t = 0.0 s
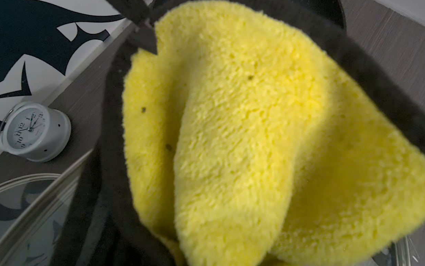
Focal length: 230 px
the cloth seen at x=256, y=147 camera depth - 6.3 cm.
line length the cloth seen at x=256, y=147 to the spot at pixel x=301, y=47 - 3.0 cm.
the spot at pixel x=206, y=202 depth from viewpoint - 6.3 cm.
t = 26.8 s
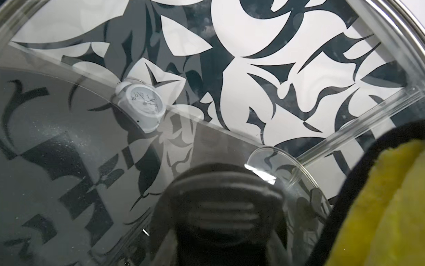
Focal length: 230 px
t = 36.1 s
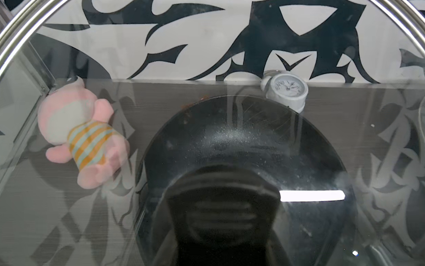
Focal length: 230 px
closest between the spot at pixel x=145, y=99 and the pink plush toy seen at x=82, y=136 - The pink plush toy seen at x=82, y=136.
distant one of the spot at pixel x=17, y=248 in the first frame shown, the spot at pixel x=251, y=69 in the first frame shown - The spot at pixel x=17, y=248 in the first frame shown.
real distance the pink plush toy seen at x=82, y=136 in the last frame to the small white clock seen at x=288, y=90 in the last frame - 41.5 cm.
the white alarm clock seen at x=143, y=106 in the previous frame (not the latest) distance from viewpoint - 46.8 cm.
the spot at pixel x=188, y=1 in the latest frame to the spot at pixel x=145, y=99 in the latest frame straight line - 23.1 cm.
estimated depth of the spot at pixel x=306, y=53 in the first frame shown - 6.4 cm.
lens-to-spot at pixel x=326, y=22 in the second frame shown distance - 46.3 cm.
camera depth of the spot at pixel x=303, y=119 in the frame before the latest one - 69.6 cm.
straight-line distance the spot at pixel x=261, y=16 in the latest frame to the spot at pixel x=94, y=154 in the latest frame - 40.3 cm.
